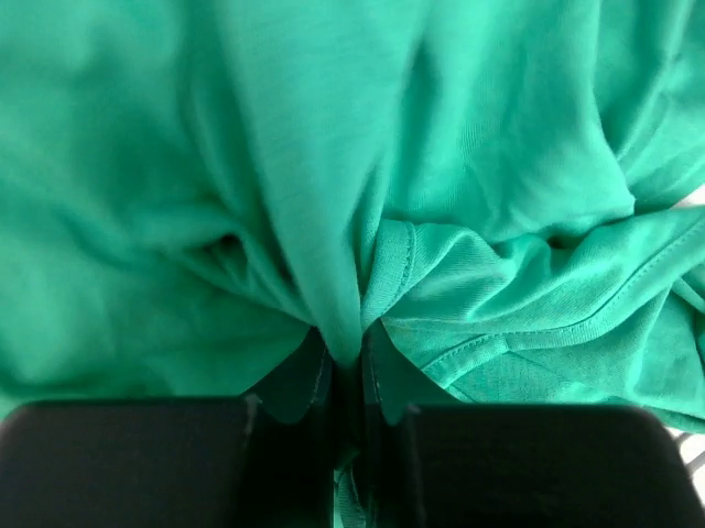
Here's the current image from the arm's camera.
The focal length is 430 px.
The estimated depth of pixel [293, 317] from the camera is 124 millimeters.
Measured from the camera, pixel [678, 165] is 129 millimeters away.
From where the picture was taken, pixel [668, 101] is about 121 millimeters away.
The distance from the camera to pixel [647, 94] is 116 millimeters.
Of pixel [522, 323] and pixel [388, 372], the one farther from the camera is pixel [522, 323].
